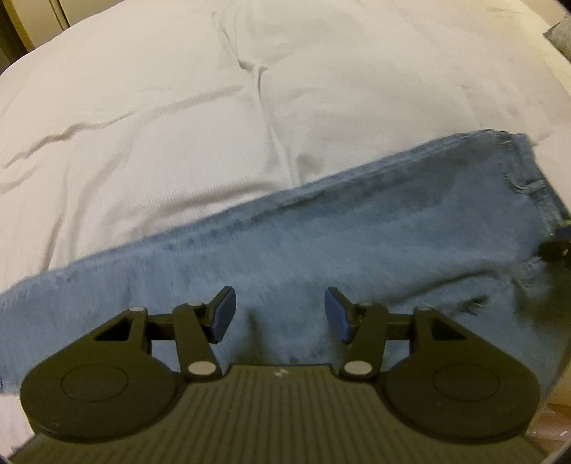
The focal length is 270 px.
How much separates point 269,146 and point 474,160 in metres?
0.272

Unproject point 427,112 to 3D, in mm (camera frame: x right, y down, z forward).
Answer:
(192, -166, 292)

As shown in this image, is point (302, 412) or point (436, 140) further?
point (436, 140)

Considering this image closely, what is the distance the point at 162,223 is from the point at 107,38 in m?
0.585

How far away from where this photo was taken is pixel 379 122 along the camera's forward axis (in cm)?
29.1

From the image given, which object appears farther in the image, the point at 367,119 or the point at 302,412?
the point at 367,119

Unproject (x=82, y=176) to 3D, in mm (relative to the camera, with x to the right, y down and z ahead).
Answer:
(-281, -87, 298)

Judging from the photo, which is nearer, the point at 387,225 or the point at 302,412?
the point at 302,412

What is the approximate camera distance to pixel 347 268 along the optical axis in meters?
0.224

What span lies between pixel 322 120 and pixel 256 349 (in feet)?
0.852

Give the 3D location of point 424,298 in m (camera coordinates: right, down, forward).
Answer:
(0.133, 0.056, 0.224)

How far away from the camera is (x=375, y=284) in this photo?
0.219 m

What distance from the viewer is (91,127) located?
322 mm

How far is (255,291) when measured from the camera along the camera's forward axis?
22.0cm

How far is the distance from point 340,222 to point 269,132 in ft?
0.456

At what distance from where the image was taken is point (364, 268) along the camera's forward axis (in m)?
0.225

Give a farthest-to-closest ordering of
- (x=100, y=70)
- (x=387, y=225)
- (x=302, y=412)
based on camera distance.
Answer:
1. (x=100, y=70)
2. (x=387, y=225)
3. (x=302, y=412)

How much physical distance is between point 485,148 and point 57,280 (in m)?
0.587

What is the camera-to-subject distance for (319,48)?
330 mm

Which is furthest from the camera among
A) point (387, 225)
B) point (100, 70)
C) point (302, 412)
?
point (100, 70)

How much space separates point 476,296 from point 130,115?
1.645ft

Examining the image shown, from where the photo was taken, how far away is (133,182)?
11.42 inches

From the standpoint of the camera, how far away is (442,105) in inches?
11.57
